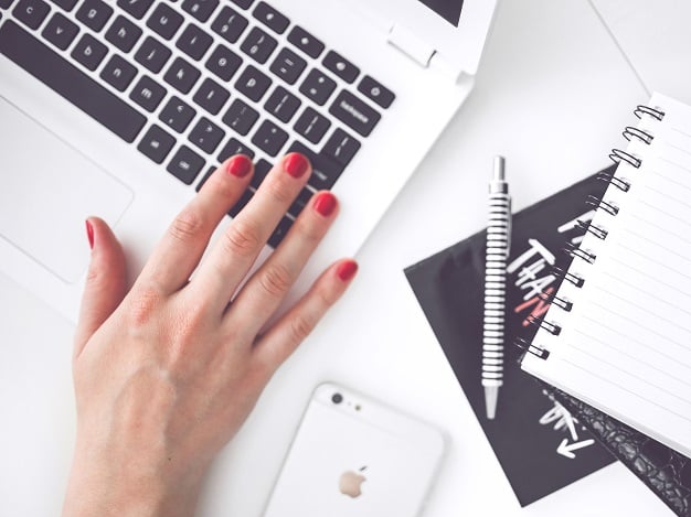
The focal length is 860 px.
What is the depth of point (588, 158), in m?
0.457
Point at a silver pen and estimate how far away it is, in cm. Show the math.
Pixel: (495, 284)
Endpoints: (490, 417), (501, 157)
Apparent size = sqrt((501 - 490)^2 + (417 - 157)^2) = 260 px
True size ≈ 13.5 cm
Distance = focal length * true size / apparent size = 860 * 13.5 / 260 = 44.7 cm
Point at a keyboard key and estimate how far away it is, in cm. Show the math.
Pixel: (319, 167)
Endpoints: (295, 141), (335, 182)
Apparent size = sqrt((335 - 295)^2 + (182 - 141)^2) = 57 px
True size ≈ 2.9 cm
Distance = focal length * true size / apparent size = 860 * 2.9 / 57 = 43.8 cm
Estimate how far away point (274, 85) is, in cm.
43.1
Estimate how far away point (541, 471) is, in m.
0.454
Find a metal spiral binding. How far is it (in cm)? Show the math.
Pixel: (591, 226)
Endpoints: (531, 352), (650, 107)
Apparent size = sqrt((650 - 531)^2 + (352 - 107)^2) = 272 px
True size ≈ 12.8 cm
Distance = focal length * true size / apparent size = 860 * 12.8 / 272 = 40.5 cm
